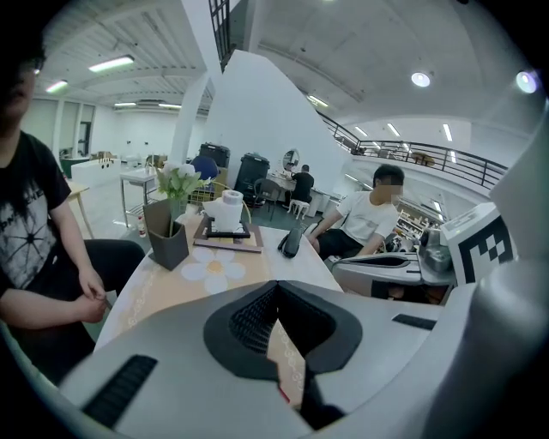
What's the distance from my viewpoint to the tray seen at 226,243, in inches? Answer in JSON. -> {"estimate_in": 15.9}
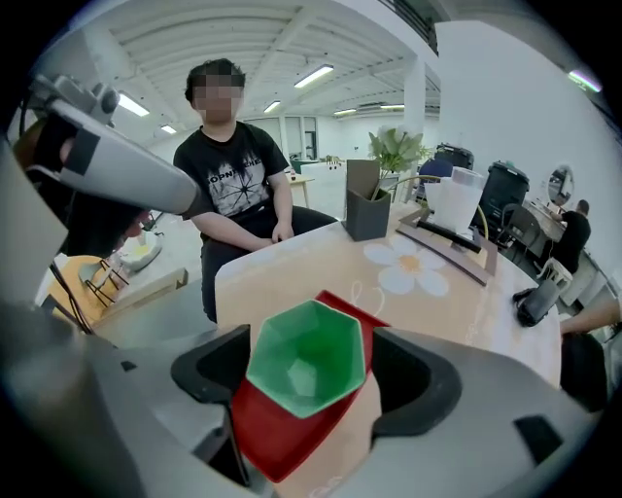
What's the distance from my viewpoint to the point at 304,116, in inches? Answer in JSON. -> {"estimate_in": 152.9}
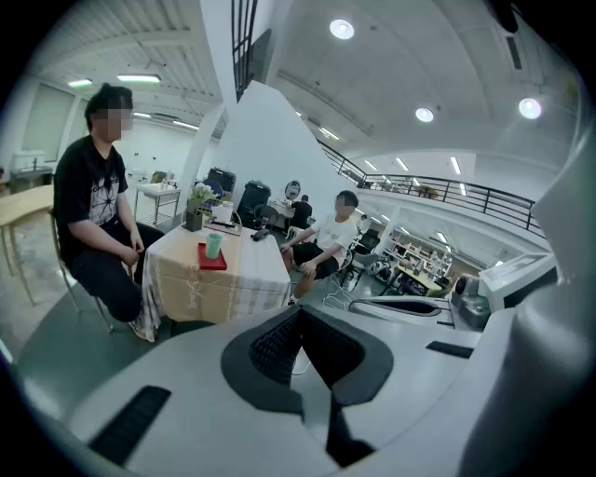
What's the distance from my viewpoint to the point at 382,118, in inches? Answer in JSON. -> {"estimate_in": 127.4}
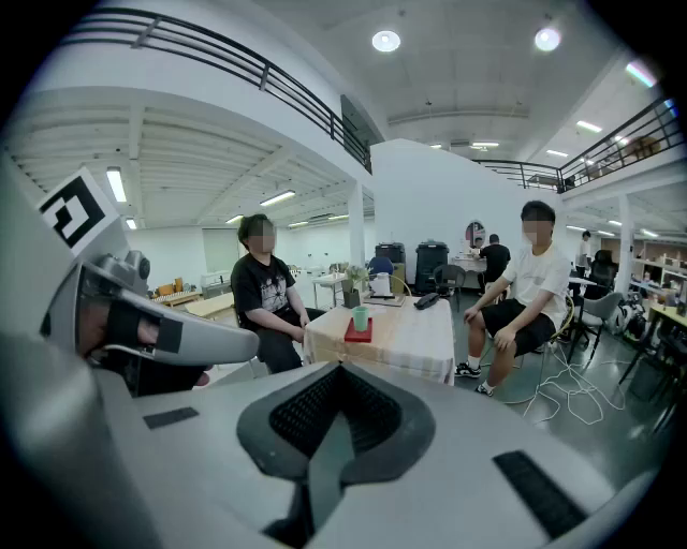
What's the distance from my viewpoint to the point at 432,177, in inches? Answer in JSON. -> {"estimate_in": 115.8}
